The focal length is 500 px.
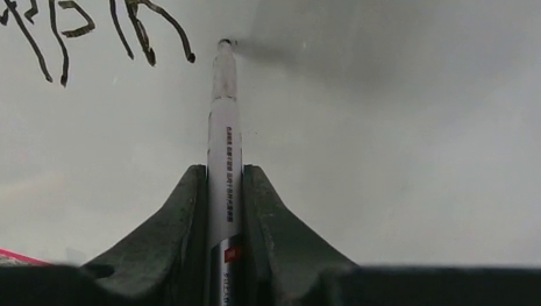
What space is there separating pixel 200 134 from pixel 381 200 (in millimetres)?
83

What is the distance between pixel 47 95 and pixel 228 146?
0.119m

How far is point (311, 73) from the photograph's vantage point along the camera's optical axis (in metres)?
0.177

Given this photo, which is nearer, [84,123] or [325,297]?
[325,297]

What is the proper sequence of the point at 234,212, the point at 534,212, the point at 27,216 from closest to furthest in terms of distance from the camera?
1. the point at 234,212
2. the point at 534,212
3. the point at 27,216

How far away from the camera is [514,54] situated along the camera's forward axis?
156mm

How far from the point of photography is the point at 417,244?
0.243 meters

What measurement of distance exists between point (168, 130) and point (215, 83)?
66mm

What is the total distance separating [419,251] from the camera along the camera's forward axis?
0.248m

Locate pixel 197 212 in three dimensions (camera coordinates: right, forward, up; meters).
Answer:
(-0.016, 0.105, -0.012)

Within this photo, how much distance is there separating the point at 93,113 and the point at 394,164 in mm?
130

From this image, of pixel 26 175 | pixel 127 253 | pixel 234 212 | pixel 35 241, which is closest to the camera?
pixel 127 253

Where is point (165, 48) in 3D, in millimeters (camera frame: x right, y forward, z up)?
(-39, 181, 39)

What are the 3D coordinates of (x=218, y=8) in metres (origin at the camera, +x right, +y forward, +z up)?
(-0.018, 0.163, 0.048)

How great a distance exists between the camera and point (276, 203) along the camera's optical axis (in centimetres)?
11.2

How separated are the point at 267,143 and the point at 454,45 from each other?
0.084 meters

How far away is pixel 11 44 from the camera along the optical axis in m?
0.195

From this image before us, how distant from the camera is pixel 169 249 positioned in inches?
3.32

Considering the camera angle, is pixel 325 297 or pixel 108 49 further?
pixel 108 49

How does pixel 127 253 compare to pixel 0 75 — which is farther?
pixel 0 75

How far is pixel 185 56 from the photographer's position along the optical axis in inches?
7.16

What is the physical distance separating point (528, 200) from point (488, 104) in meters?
0.055

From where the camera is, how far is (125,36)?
0.590 feet
